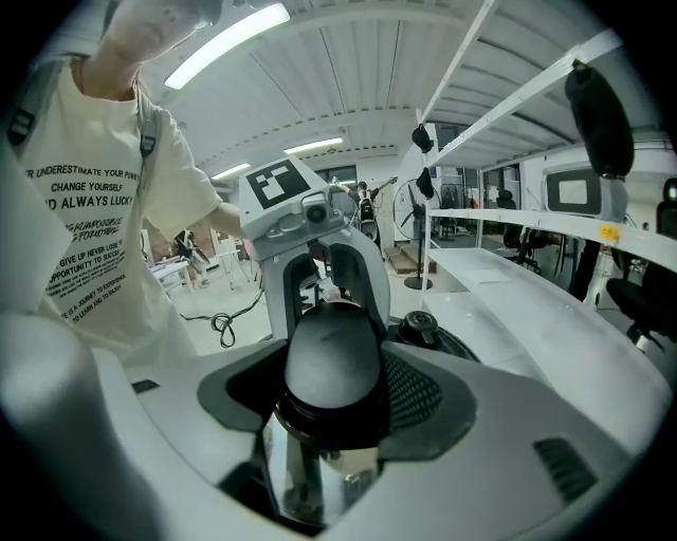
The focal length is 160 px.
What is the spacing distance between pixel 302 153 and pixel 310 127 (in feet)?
5.237

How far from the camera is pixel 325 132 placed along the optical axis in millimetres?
2817

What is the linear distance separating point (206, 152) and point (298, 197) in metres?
4.465

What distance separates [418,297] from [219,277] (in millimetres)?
4396

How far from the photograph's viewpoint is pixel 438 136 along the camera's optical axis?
3.375 m

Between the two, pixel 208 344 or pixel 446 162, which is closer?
pixel 446 162

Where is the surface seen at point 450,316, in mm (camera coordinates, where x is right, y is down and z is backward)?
(998, 436, -1191)

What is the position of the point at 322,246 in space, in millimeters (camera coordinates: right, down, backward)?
(-15, -21, -168)

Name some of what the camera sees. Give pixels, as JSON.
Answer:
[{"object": "black valve knob", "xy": [420, 324]}]

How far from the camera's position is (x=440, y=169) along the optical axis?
3.681m

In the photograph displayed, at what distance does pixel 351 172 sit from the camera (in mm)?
4389

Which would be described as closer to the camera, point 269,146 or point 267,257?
point 267,257

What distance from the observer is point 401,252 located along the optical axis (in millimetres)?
3620

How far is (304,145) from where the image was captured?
2.719 meters

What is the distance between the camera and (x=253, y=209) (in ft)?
0.453

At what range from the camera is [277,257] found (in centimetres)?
15.1

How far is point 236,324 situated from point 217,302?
0.957 metres
